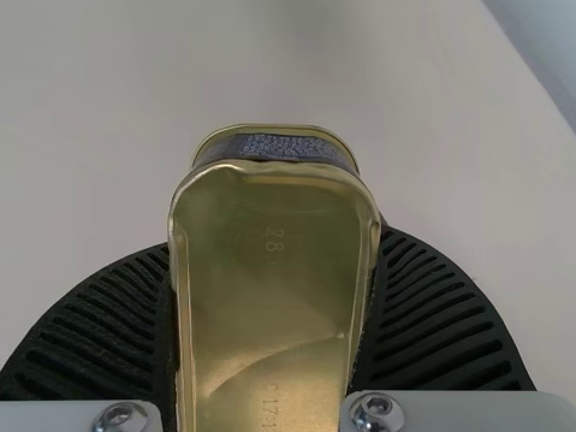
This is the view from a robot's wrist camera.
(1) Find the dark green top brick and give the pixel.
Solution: No dark green top brick in view
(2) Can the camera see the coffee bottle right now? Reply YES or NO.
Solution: NO
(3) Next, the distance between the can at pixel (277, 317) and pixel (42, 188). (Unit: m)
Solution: Approx. 0.228m
